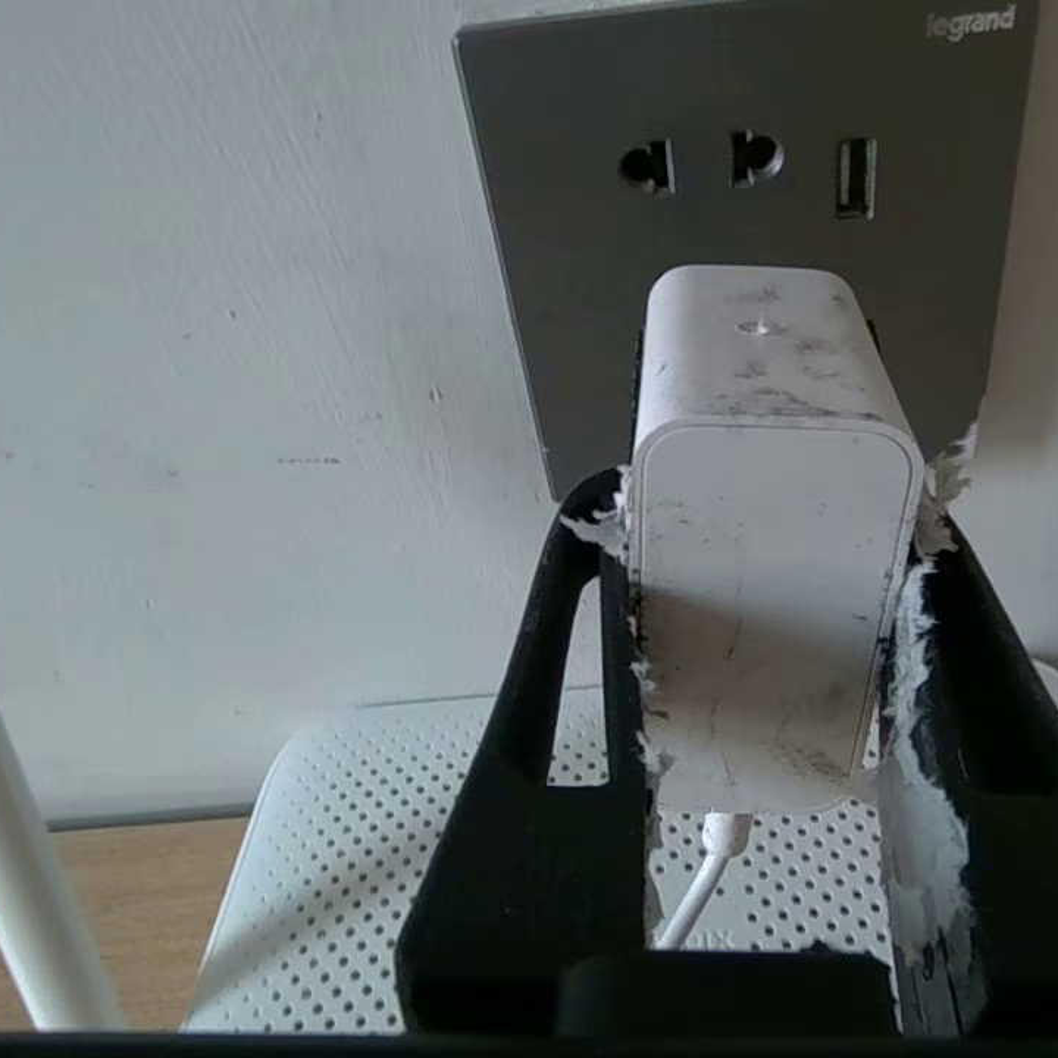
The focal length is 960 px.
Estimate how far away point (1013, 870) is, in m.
0.072
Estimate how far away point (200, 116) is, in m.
0.151
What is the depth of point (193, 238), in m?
0.165
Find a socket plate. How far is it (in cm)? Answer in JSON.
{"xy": [548, 222], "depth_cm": 15.6}
